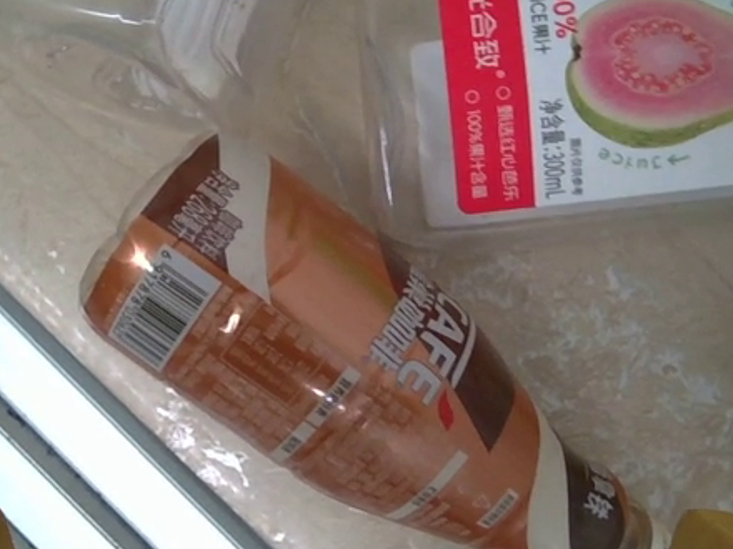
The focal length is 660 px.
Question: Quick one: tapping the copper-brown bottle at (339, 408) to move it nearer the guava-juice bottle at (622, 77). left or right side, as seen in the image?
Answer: left

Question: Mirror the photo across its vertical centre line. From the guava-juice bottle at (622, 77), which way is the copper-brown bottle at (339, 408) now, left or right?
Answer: right

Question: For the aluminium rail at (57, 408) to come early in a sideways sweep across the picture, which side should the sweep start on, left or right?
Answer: left

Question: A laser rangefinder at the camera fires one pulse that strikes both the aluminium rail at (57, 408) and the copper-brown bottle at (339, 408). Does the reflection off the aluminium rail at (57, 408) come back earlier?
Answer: no

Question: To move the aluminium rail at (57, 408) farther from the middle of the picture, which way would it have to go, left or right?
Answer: left

